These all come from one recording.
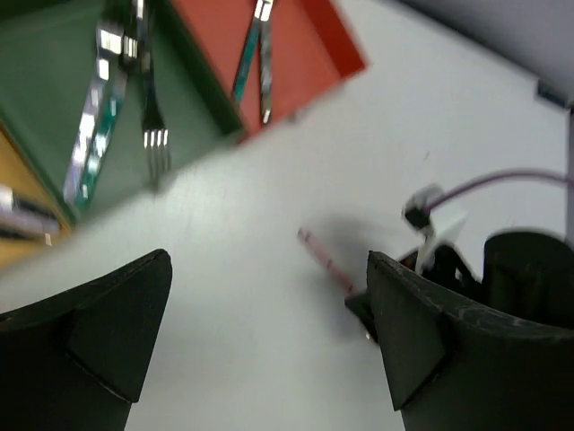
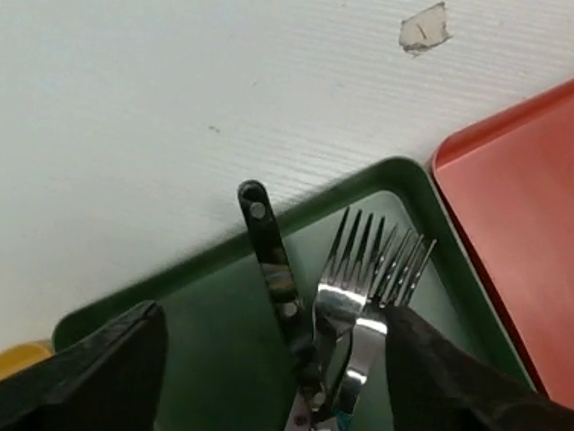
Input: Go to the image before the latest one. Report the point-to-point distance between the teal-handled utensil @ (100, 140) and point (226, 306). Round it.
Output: 22 centimetres.
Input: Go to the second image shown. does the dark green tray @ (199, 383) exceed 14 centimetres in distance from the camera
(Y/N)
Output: Y.
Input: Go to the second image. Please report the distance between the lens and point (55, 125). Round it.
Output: 33 centimetres.
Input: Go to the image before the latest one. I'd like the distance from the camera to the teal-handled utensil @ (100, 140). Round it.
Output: 34 centimetres.
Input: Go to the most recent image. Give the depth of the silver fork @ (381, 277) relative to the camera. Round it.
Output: 30 centimetres.
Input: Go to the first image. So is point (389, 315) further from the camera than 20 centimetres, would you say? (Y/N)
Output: N.
